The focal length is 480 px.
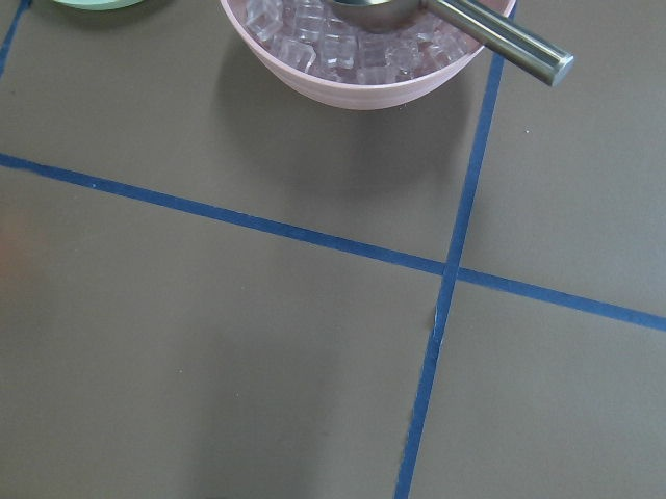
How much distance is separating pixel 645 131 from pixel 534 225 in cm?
12.1

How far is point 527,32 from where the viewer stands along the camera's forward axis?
0.269m

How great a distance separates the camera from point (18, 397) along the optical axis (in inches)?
14.06

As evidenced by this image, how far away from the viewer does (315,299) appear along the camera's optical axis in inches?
14.40

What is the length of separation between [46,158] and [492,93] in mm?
364

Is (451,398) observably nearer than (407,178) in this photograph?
Yes

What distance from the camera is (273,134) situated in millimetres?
387

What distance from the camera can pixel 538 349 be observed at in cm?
35.8

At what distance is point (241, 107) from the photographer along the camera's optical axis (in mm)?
391

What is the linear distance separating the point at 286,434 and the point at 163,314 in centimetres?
12.8

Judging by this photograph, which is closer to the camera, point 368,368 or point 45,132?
point 368,368

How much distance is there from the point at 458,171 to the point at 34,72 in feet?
1.175

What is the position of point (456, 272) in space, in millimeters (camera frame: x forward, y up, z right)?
(367, -19, 93)

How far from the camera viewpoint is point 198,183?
1.252 feet

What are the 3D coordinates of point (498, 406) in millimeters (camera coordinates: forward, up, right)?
(351, -116, 120)

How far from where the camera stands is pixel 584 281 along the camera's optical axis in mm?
365

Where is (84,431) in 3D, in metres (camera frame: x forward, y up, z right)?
(0.352, -0.135, -0.183)

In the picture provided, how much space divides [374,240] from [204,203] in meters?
0.136

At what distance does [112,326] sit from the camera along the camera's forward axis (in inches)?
14.35

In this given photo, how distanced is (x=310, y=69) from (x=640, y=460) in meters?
0.368

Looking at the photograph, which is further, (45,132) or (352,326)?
(45,132)
